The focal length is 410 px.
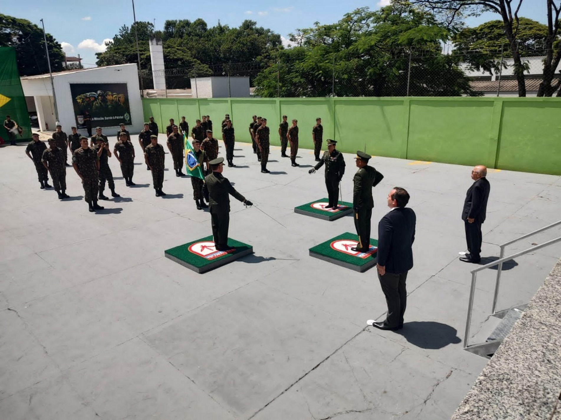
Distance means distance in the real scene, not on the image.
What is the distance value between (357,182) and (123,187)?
8516mm

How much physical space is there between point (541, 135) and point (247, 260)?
10726mm

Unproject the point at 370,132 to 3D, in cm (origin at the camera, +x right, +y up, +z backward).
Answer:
(364, 316, -1664)

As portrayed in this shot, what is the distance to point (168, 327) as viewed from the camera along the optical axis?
5172mm

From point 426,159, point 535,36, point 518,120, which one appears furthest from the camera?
point 535,36

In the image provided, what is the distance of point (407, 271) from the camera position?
15.3ft

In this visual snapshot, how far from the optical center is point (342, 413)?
12.2ft

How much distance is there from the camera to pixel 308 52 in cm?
2386

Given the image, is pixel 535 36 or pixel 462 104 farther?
pixel 535 36

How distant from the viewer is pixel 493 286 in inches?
235

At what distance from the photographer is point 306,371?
169 inches

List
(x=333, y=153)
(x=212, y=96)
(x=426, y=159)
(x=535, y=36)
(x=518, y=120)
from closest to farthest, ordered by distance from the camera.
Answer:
(x=333, y=153) < (x=518, y=120) < (x=426, y=159) < (x=212, y=96) < (x=535, y=36)

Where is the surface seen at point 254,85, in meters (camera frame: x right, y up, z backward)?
(-1.72, 8.27, -27.19)

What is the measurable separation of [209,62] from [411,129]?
53.9m

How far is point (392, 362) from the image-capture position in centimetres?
439

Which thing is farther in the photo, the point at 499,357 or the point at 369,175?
the point at 369,175

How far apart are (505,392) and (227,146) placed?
13.7 meters

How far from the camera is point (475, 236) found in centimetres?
658

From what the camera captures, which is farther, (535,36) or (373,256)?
(535,36)

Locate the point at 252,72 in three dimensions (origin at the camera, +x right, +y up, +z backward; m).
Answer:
(-1.46, 7.21, -21.44)

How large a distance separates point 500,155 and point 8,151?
22.6 m

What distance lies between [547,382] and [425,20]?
22532 millimetres

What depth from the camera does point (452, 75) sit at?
58.4 ft
